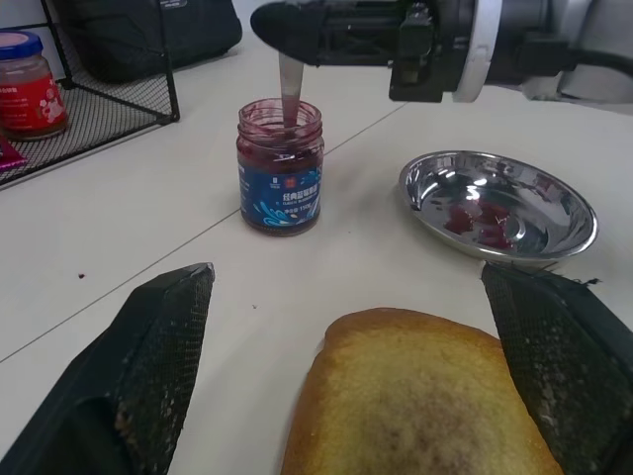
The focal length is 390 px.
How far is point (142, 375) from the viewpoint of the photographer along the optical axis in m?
0.061

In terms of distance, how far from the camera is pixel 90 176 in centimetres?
33.0

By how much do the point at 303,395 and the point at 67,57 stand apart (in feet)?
1.754

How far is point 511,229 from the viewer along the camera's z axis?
0.294 metres

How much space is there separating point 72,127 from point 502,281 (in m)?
0.446

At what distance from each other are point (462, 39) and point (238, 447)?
20.4 centimetres

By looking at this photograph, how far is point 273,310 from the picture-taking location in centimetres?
22.7

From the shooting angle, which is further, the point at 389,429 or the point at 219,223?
the point at 219,223

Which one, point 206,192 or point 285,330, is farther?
point 206,192

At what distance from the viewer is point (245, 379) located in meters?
0.191

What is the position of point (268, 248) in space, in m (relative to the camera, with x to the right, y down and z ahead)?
(-0.032, 0.007, 0.269)

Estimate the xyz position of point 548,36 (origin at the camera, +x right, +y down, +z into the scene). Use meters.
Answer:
(0.101, -0.088, 0.168)

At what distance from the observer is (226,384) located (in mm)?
188

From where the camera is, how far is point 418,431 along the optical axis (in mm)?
154

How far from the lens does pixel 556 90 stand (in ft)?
0.607

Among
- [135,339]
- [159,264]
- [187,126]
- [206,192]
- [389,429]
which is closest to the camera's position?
[135,339]

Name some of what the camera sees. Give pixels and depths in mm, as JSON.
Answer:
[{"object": "spoon", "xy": [289, 92], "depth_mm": 240}, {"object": "jar", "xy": [281, 166], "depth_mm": 241}]

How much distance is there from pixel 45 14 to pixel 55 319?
438 mm
